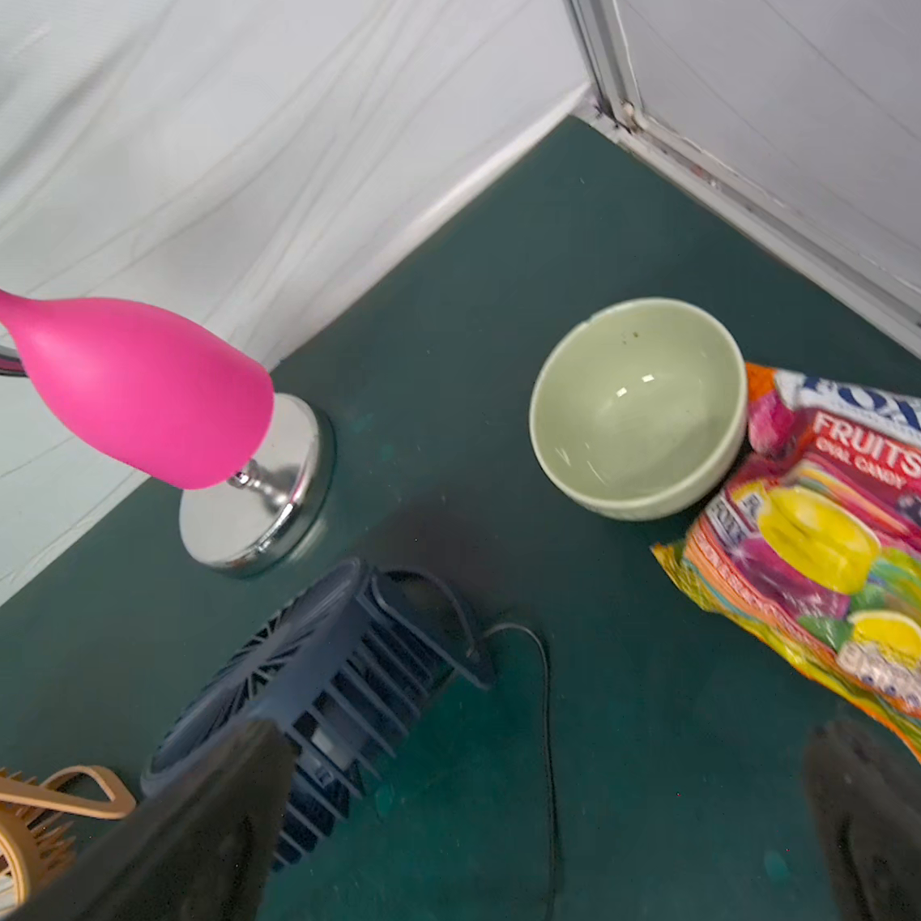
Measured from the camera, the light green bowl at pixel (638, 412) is 340mm away.
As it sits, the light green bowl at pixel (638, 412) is 68mm tall.
